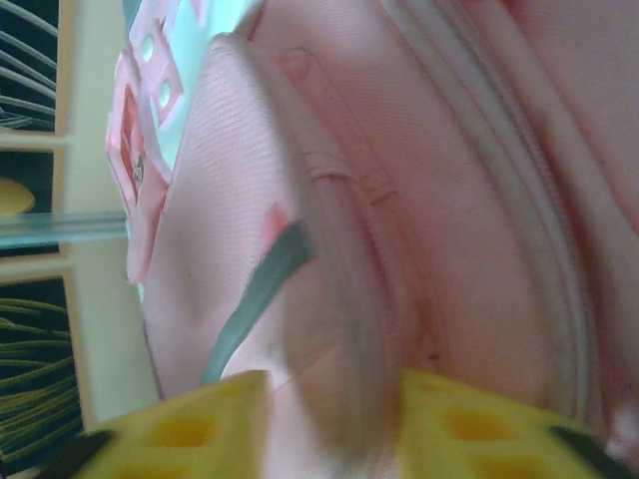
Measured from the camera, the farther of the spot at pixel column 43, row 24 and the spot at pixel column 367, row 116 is the spot at pixel column 43, row 24.
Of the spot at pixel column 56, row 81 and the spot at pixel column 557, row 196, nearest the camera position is the spot at pixel column 557, row 196.
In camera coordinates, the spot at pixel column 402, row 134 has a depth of 87 millimeters.
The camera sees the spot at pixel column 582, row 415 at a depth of 74 millimeters.
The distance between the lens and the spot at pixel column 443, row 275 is 84 millimeters.
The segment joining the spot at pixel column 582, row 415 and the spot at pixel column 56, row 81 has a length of 554 millimeters.
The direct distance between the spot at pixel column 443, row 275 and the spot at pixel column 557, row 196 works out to 27 millimeters.
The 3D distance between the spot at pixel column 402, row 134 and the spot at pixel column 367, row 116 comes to 11 millimeters.
